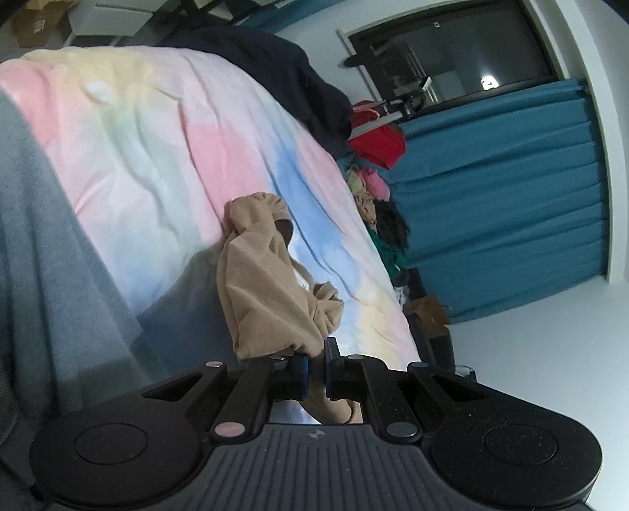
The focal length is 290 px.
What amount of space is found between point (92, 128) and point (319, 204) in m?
0.550

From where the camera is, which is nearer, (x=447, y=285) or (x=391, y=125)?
(x=391, y=125)

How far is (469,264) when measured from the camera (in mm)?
2063

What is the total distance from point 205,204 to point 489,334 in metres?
2.336

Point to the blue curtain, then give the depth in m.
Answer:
(511,197), 1.705 m

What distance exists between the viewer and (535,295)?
6.607 feet

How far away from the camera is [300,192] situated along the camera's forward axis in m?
0.634

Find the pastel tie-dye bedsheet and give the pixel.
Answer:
[157,138]

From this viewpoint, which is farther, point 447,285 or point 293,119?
point 447,285

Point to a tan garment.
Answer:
(271, 291)

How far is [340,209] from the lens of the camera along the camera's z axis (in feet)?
2.708

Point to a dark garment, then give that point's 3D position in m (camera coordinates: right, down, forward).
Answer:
(291, 79), at (-0.064, -0.483, 0.637)

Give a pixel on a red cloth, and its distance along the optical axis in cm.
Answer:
(381,142), 147.4 cm

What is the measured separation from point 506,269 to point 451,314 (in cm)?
61.9

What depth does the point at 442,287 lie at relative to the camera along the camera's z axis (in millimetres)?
2222

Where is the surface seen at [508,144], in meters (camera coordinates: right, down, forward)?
(1.258, -0.832, 1.528)

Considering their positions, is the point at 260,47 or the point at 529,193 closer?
the point at 260,47

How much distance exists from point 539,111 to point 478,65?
21.55 inches

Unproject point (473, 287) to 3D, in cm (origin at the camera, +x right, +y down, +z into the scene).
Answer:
(125.8, 14.0, 215.9)

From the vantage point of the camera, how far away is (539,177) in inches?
61.56

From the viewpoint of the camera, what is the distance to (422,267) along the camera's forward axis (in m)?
2.168

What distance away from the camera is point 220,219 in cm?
38.3
